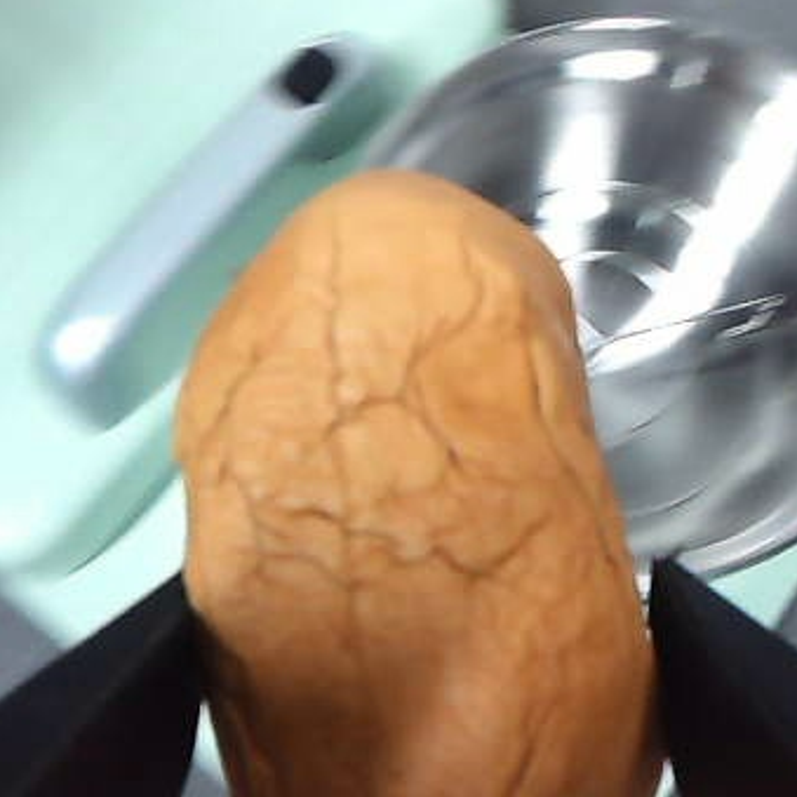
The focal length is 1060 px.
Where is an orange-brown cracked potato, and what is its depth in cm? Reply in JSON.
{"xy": [414, 595], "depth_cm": 10.6}
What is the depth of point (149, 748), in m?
0.100
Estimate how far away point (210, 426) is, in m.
0.115
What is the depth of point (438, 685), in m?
0.104
